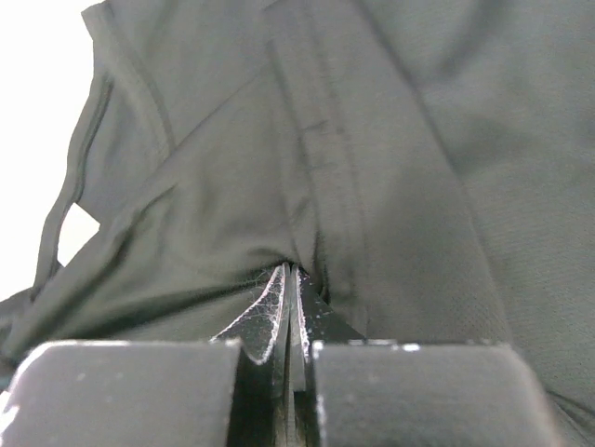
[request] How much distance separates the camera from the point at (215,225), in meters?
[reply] About 0.168 meters.
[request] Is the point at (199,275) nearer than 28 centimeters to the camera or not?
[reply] Yes.
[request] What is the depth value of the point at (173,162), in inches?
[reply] About 6.7 inches.
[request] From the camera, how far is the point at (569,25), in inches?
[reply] About 5.2 inches.
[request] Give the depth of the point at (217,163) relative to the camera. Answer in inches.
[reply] About 6.7 inches.
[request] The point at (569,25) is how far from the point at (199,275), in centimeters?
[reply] About 17.9 centimeters.
